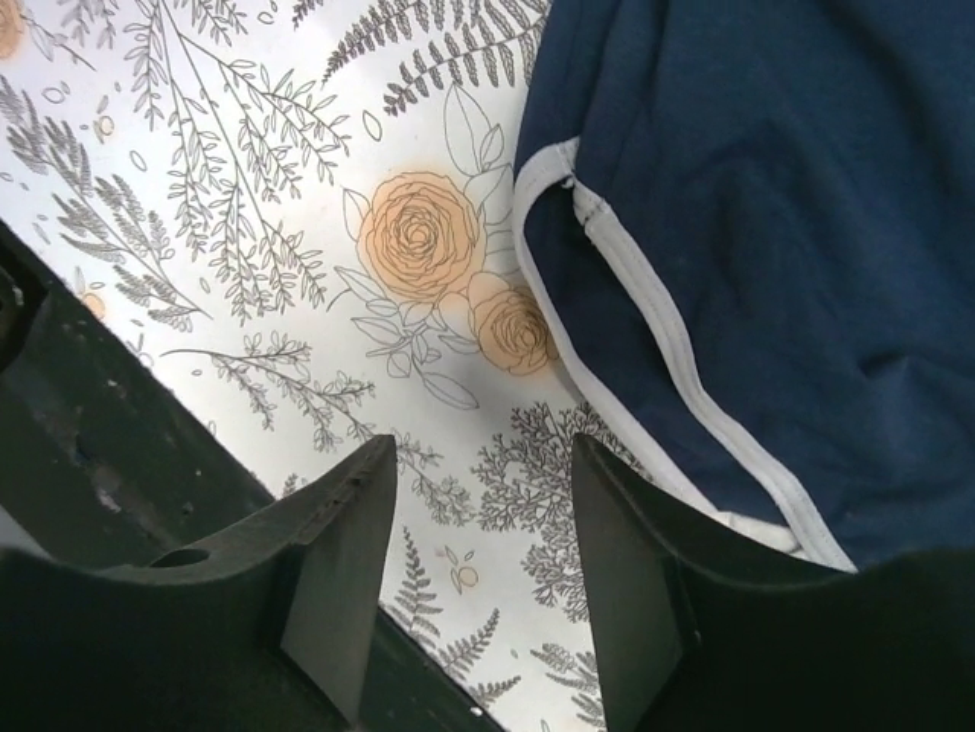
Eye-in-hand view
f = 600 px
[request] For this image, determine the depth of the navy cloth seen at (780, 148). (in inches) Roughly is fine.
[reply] 6
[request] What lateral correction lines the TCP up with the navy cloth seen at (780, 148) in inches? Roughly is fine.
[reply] right 3
